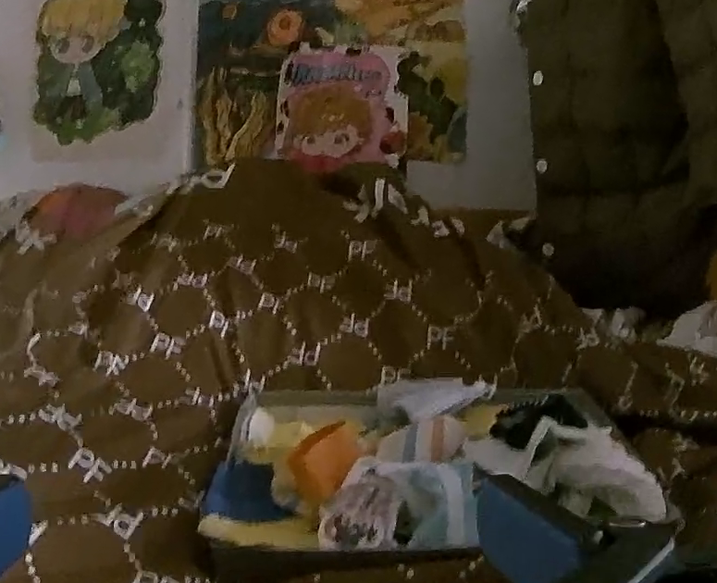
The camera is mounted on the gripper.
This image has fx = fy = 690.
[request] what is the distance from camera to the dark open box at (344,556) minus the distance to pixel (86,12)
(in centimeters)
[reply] -74.6 centimetres
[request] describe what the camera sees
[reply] A shallow open box of mixed cloth-like items sits on a brown PF-patterned cover, with cartoon pictures on the wall behind and a dark quilted jacket at the right.
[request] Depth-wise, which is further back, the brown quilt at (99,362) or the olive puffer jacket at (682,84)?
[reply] the olive puffer jacket
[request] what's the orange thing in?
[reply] It's in the open box, among the other items.
